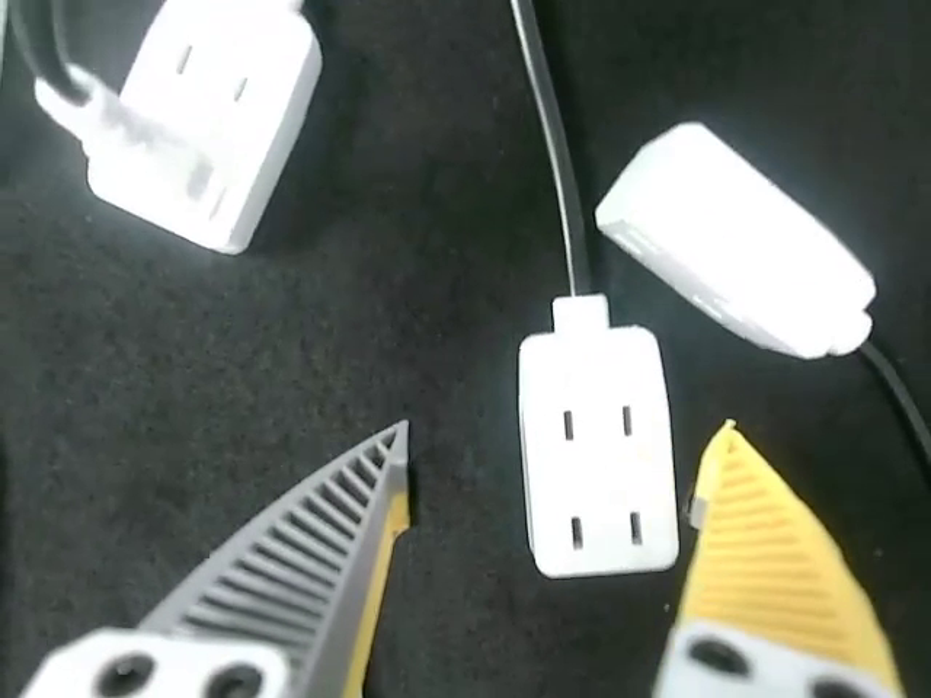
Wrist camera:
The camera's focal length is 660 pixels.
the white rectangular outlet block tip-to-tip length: 0.053m
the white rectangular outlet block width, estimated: 0.027m
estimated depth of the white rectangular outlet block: 0.124m
